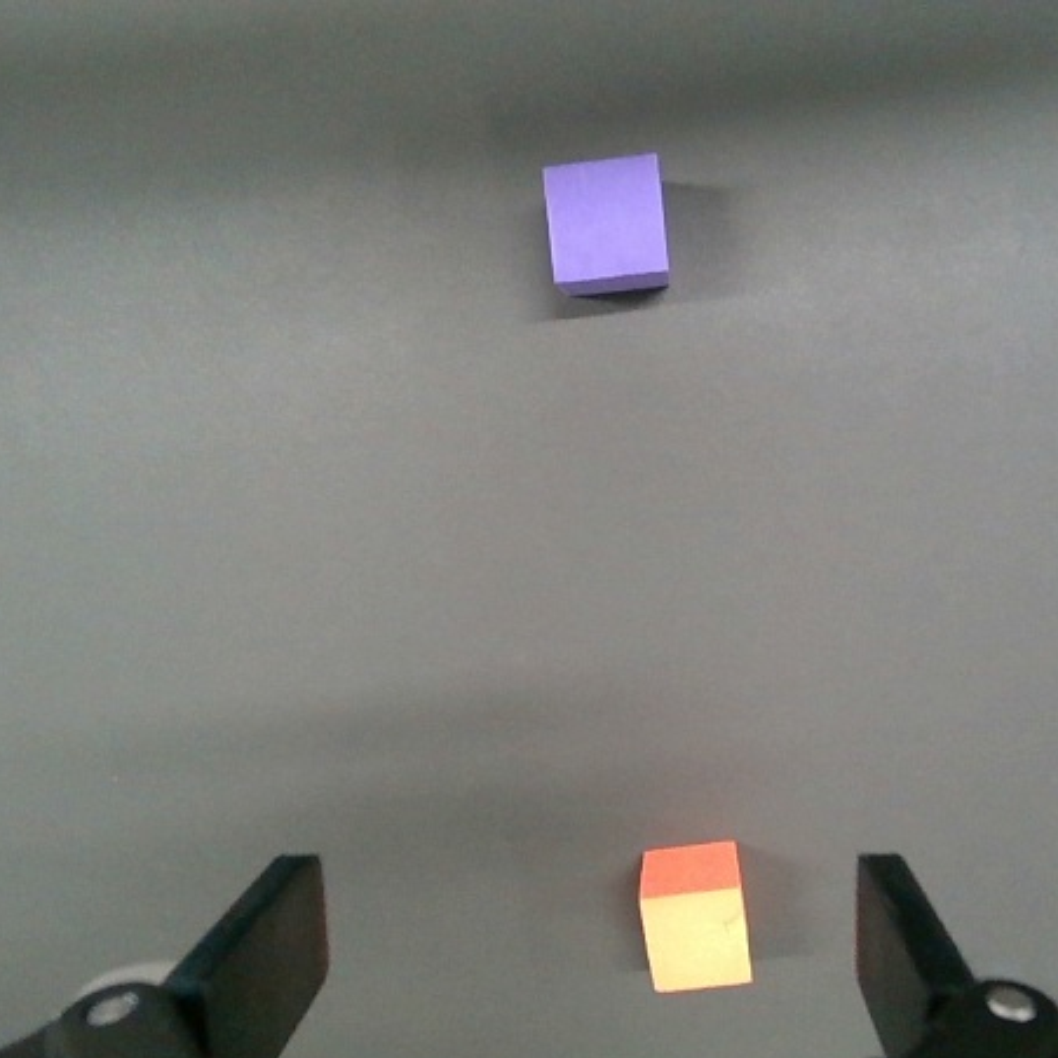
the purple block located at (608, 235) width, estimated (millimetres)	61
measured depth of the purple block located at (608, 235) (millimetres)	482
